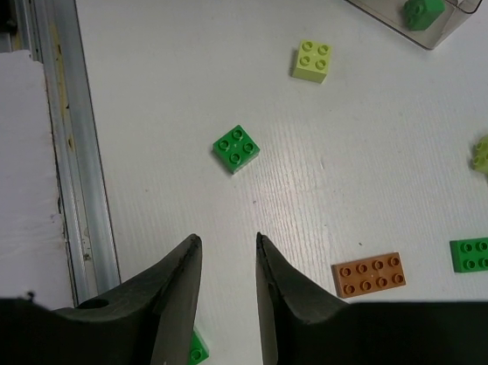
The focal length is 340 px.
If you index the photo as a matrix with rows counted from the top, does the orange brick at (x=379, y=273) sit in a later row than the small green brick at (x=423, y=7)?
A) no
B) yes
B)
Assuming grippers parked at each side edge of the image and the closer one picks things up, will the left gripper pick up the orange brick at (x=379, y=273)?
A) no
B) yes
A)
